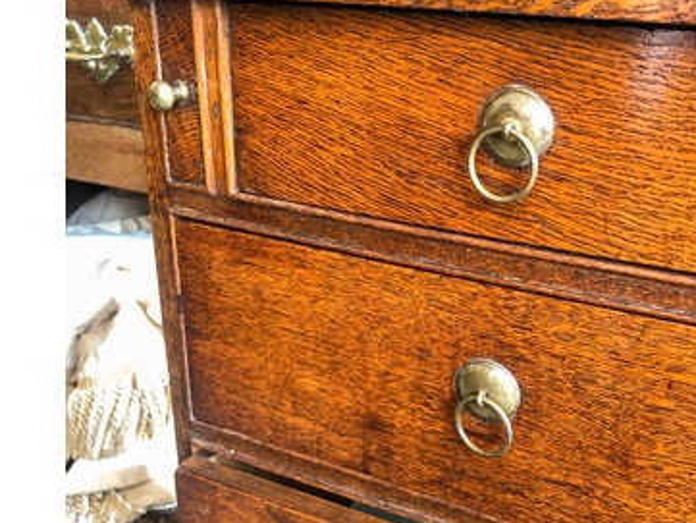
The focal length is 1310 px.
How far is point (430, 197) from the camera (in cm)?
78.4
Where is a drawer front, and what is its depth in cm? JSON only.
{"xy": [575, 425], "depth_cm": 78.5}
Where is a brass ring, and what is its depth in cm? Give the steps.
Location: (531, 163)
Opposite edges: (500, 203), (509, 120)
Apparent size = √((509 - 500)² + (203 - 120)²) = 83 px
Real size ≈ 4.6 cm
Distance from the camera = focal length × real size / apparent size = 1310 × 4.6 / 83 = 72.6 cm
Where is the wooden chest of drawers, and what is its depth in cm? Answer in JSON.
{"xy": [473, 327], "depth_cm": 80.2}
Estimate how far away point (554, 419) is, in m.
0.792
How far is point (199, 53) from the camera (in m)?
0.832
